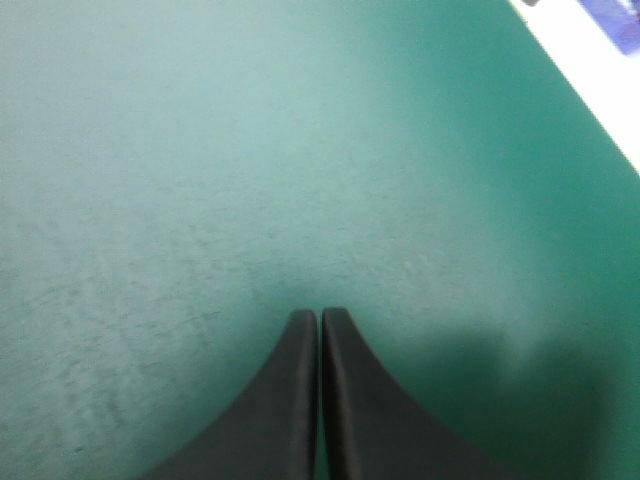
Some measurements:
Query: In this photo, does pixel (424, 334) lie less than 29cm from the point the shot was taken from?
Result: no
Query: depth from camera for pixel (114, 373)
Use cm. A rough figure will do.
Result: Looks like 31cm.
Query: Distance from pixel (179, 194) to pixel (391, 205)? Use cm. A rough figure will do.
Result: Somewhere around 20cm.
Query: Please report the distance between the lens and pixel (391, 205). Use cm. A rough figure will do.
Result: Pixel (391, 205) sits about 48cm away.
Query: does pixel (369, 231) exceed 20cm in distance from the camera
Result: yes
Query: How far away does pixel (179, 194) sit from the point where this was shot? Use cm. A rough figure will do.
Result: Roughly 39cm from the viewpoint.
